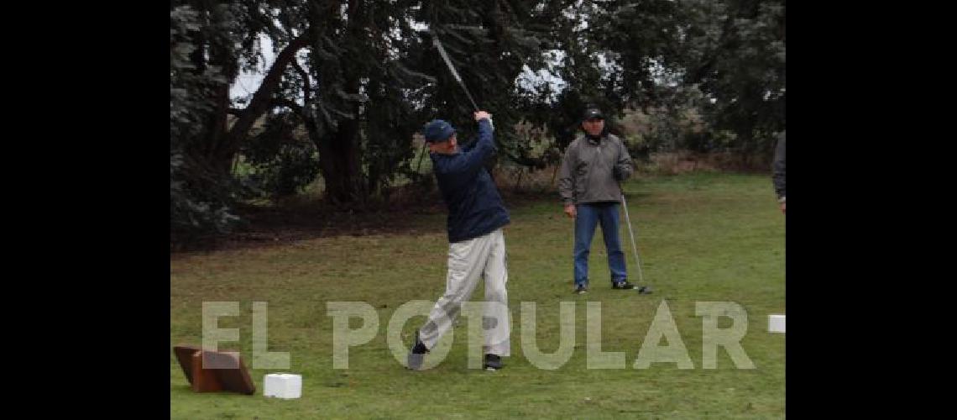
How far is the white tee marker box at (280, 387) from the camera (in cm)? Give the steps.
Endpoints: (263, 386), (302, 386)
Physical size ≈ 26.1 cm
Size in pixels = 302 − 263 = 39 px
Focal length ≈ 1420 px
Depth = focal length × physical size / size in pixels = 1420 × 26.1 / 39 = 950.3 cm
